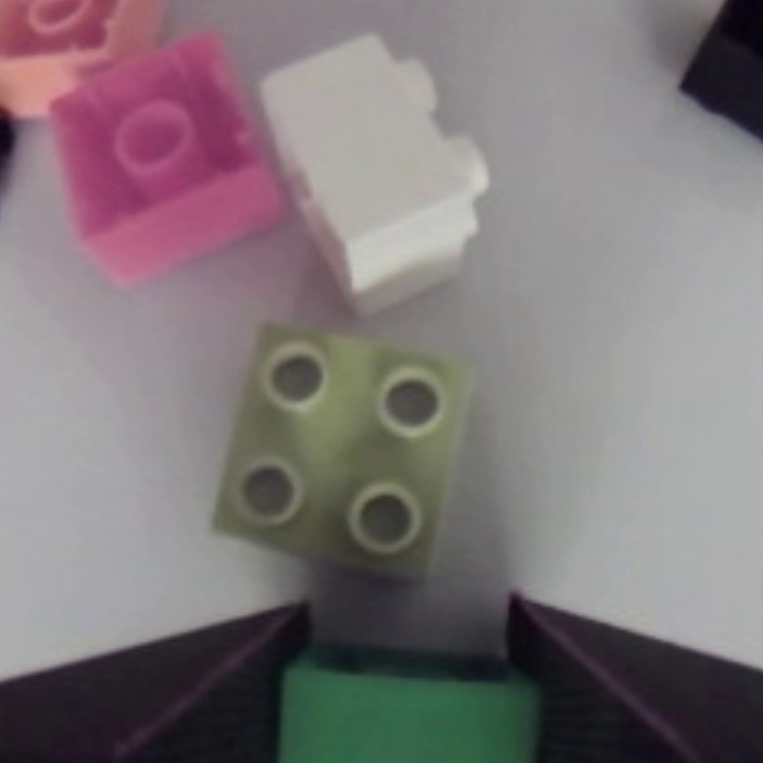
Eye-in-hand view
The estimated depth of the green brick at column 327, row 451 from the camera is 10 cm.
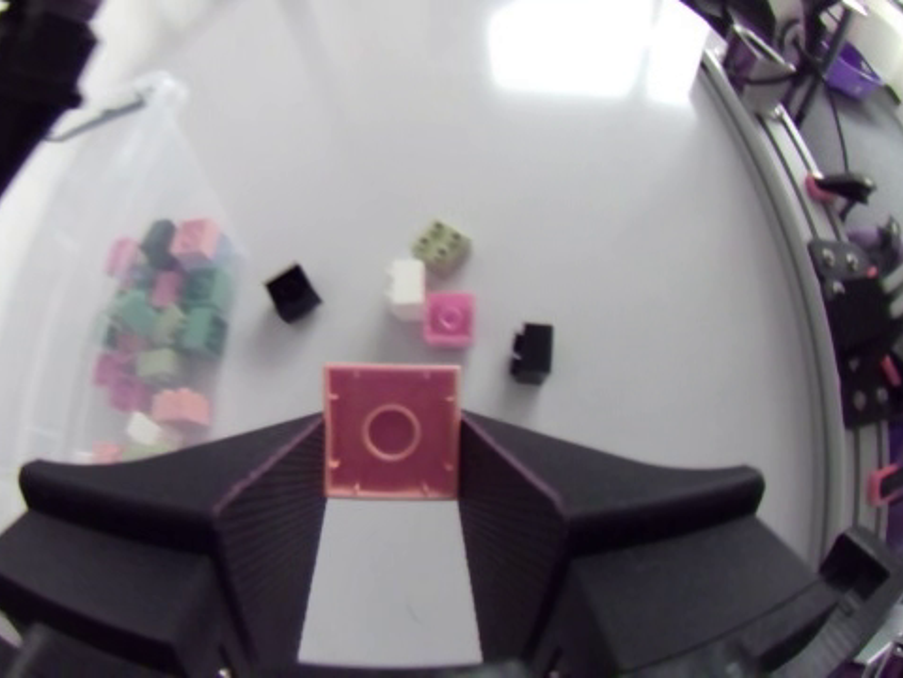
The estimated depth of the pink brick at column 448, row 304 from the camera is 28 cm.
